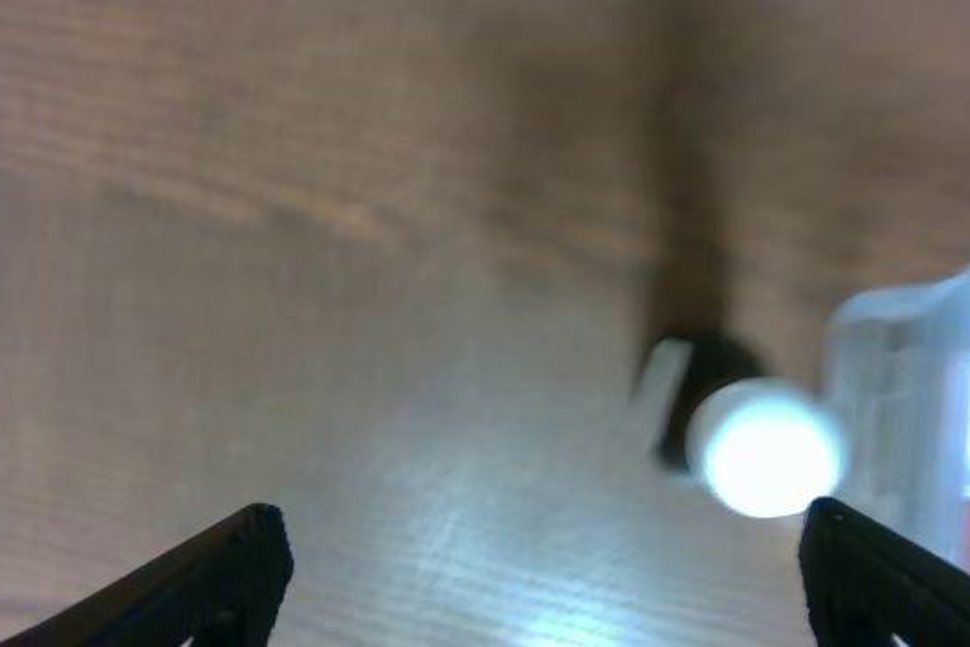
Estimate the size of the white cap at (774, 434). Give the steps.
True size ~ 3.2 cm
Opposite edges: (727, 506), (802, 393)
Apparent size = sqrt((802 - 727)**2 + (506 - 393)**2) = 136 px
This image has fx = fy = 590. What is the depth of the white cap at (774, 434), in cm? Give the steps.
Depth = focal length * true size / apparent size = 590 * 3.2 / 136 = 13.9 cm
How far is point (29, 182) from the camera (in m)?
0.26
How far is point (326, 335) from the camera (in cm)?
25.3
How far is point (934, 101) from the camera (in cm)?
23.8
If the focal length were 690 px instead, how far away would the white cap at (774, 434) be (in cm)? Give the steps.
Depth = focal length * true size / apparent size = 690 * 3.2 / 136 = 16.2 cm
